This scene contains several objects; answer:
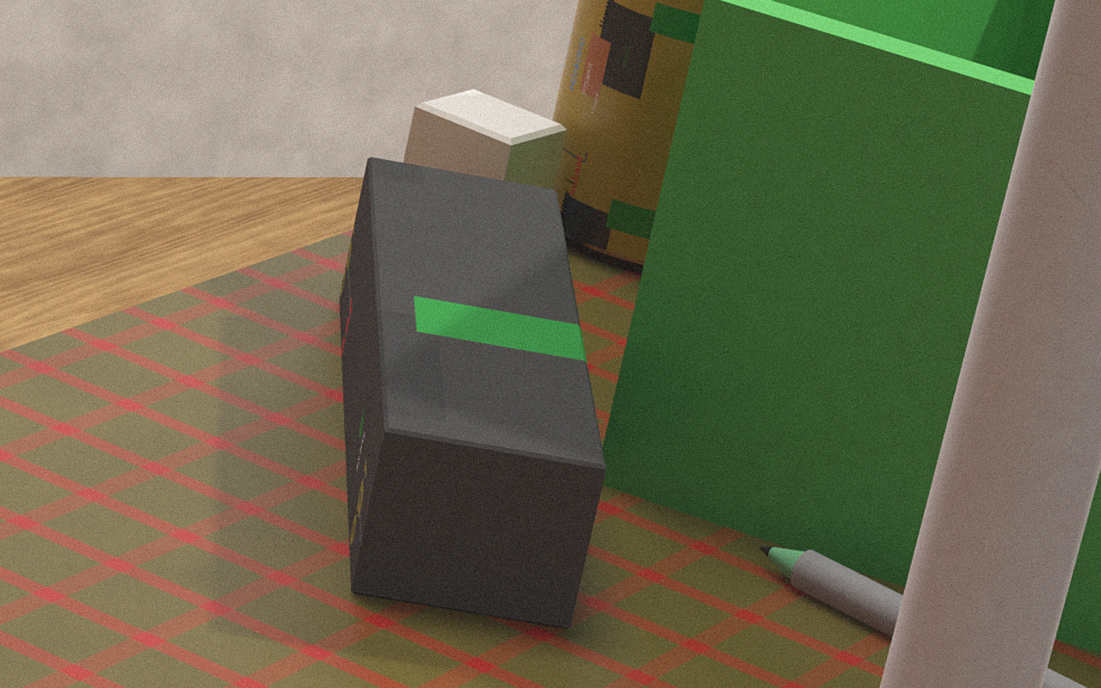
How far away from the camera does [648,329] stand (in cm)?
105.0

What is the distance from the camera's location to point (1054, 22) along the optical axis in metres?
0.66

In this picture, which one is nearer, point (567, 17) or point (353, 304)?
point (353, 304)

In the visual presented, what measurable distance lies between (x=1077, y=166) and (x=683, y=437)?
403 mm

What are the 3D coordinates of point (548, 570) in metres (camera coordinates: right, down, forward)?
(0.000, 0.048, 0.977)

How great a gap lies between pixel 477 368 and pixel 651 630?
0.07 m

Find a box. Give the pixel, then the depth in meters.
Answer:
[465, 397], 0.989 meters

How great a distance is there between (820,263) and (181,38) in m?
2.83

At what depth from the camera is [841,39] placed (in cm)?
101.6

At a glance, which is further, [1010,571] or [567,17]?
[567,17]

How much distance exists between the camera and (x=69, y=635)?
928 millimetres

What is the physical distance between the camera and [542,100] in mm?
4050

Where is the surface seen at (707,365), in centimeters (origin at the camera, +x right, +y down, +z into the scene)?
(3.6, 0.5, 104.7)

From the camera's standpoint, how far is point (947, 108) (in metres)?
1.01

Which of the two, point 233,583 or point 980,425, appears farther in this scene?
point 233,583

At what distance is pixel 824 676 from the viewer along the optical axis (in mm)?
988

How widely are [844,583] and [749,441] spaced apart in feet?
0.15

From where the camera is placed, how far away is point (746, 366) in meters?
1.04
